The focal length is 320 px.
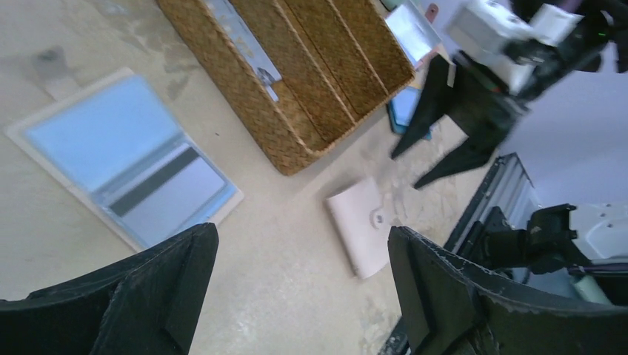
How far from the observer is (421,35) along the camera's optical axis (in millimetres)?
538

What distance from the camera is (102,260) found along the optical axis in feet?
0.808

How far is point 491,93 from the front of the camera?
0.257 metres

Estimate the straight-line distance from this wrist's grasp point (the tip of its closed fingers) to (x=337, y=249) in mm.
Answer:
243

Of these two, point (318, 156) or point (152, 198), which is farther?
point (318, 156)

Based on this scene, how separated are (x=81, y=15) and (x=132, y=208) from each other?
180 millimetres

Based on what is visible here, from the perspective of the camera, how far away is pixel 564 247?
1.450 feet

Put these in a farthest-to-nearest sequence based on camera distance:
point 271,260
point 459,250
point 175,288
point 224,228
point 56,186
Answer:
1. point 459,250
2. point 271,260
3. point 224,228
4. point 56,186
5. point 175,288

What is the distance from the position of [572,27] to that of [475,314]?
1.008 feet

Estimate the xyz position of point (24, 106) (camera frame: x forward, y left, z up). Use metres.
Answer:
(0.242, 0.224, 0.056)

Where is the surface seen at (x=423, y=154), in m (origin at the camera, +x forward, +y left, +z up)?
(0.535, -0.176, 0.040)

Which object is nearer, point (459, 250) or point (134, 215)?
point (134, 215)

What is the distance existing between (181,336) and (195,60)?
0.978 feet

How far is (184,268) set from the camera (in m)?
0.112

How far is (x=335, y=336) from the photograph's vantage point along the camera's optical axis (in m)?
0.352

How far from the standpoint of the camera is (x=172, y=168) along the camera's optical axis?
0.932ft

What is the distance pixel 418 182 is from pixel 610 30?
0.199 m

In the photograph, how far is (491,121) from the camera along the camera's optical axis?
10.19 inches

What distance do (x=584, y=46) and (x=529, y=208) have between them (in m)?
0.548

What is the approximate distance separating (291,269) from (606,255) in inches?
16.29

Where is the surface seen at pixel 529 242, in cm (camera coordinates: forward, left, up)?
(48.7, -32.6, -9.7)

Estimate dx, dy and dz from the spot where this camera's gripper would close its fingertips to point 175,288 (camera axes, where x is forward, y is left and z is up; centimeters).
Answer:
(-4.4, 4.0, -1.2)

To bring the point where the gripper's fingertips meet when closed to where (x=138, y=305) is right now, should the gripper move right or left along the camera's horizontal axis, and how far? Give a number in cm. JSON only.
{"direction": "left", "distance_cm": 4.0}

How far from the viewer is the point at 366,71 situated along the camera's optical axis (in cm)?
41.0

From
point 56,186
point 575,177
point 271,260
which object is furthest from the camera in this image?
point 575,177

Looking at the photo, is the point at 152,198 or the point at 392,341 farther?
the point at 392,341

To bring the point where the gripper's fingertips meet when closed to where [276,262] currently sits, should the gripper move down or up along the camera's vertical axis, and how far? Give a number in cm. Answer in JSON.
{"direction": "down", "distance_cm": 6.3}
